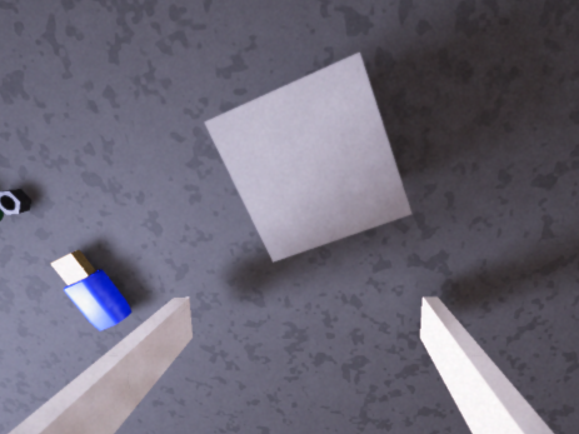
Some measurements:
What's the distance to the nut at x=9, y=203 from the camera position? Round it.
The nut at x=9, y=203 sits about 15 centimeters away.
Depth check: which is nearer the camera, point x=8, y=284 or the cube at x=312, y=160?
That would be the cube at x=312, y=160.
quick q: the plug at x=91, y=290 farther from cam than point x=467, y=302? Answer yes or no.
Yes
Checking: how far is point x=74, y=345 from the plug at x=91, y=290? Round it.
It comes to 5 centimeters.
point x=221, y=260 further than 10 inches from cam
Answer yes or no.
No
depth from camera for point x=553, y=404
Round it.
That's 13 centimeters.
